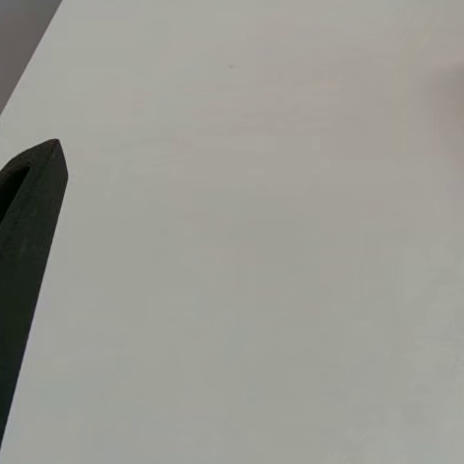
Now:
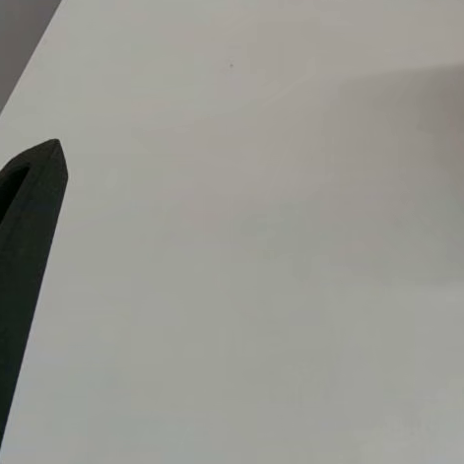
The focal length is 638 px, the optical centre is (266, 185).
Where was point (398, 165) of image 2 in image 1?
[400, 163]
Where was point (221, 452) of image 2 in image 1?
[221, 453]
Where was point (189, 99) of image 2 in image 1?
[190, 97]
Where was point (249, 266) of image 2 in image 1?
[250, 265]
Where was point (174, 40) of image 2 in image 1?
[175, 39]
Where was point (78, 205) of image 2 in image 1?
[78, 204]
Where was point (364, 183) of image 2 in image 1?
[365, 181]
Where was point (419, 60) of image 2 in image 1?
[421, 58]
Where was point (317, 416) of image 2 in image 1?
[319, 416]
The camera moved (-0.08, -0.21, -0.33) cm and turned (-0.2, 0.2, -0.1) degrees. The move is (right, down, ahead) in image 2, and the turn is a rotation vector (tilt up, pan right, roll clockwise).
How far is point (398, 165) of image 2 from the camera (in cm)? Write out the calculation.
In image 1: (400, 163)
Lens distortion: small
Without the rotation = (400, 163) rotated by (0.2, -0.2, 0.1) degrees = (398, 161)
Shift in y = 161 - 165 = -4 px, too small to triangulate
Estimated depth ≈ 42.3 cm
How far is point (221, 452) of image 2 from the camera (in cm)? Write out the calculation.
In image 1: (221, 453)
Lens distortion: small
Without the rotation = (221, 453) rotated by (0.2, -0.2, 0.1) degrees = (218, 450)
Shift in x = 218 - 221 = -3 px, too small to triangulate
Estimated depth ≈ 29.5 cm
